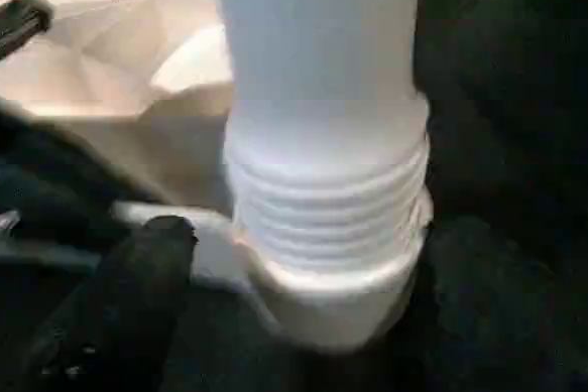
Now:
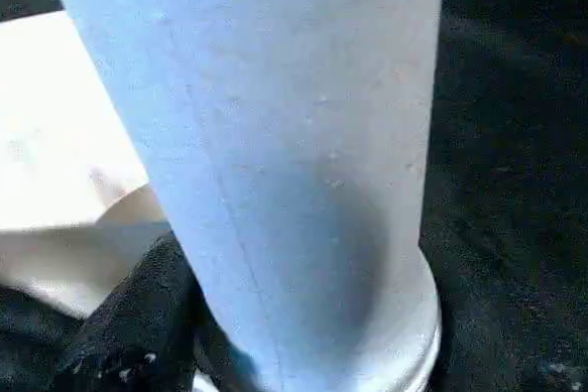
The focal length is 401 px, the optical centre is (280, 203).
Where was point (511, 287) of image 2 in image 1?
on the gripper
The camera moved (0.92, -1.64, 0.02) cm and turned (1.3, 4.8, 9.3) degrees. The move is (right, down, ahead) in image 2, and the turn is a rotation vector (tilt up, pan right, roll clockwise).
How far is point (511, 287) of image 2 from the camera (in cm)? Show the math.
In image 1: it moves with the camera, so can't triangulate
Depth by eye ≈ 7.2 cm
